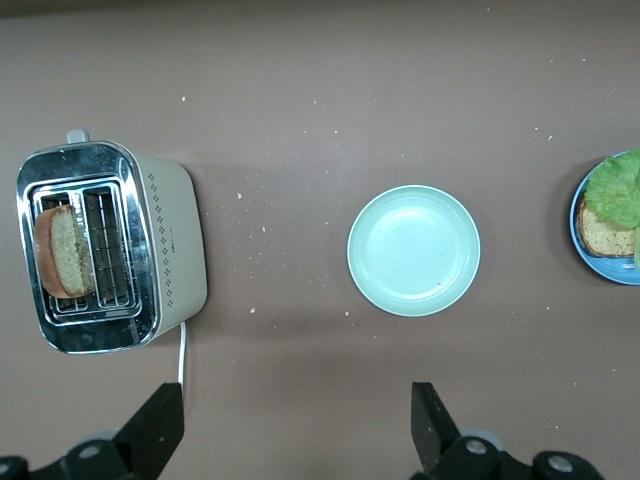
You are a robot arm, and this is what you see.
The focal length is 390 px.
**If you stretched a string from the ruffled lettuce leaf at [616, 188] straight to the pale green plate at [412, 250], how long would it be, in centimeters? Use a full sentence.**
The distance from the ruffled lettuce leaf at [616, 188] to the pale green plate at [412, 250] is 30cm.

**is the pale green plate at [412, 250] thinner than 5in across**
no

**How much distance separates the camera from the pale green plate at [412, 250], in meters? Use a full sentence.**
From the viewpoint of this photo, the pale green plate at [412, 250] is 0.60m away.

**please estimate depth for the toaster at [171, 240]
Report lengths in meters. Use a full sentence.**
Seen from the camera, the toaster at [171, 240] lies at a depth of 0.50m.

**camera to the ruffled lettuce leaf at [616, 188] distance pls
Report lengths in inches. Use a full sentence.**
The range from the camera to the ruffled lettuce leaf at [616, 188] is 22in.

